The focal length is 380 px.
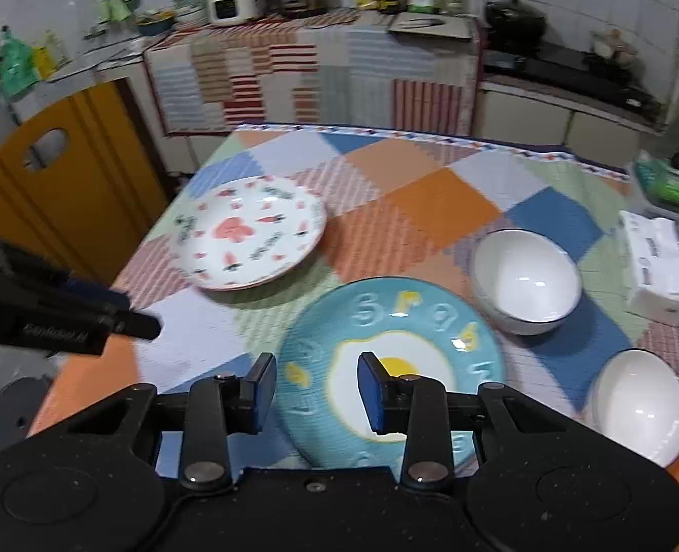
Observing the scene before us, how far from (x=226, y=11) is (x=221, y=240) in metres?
1.338

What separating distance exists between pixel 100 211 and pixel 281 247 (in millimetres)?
406

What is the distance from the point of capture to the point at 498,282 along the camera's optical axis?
1.264ft

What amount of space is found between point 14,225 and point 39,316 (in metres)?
0.502

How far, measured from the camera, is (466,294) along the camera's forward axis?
39.9 centimetres

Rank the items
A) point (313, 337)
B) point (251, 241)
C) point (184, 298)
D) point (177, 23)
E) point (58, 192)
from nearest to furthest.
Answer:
point (313, 337)
point (184, 298)
point (251, 241)
point (58, 192)
point (177, 23)

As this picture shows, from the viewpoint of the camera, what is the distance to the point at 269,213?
499 mm

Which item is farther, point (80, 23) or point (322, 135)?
point (80, 23)

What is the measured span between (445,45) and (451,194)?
854 millimetres

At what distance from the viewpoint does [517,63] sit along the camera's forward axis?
1.067 metres

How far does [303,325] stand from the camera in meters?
0.345

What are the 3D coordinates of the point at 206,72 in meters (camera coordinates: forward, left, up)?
(1.322, 0.529, 0.833)

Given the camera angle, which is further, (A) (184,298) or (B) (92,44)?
(B) (92,44)

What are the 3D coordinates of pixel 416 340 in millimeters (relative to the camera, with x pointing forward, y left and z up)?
(345, -72, -60)

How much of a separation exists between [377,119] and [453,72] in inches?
13.82

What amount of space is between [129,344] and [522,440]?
0.429m

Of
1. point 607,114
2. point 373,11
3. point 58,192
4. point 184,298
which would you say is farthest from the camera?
point 373,11

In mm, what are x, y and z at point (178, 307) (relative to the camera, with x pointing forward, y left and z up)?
(417, 188, -37)

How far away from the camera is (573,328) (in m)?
0.357

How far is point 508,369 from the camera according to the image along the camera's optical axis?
0.338 metres

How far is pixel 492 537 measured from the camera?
4.1 centimetres

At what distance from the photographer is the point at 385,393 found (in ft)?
0.319

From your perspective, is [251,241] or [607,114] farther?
[607,114]
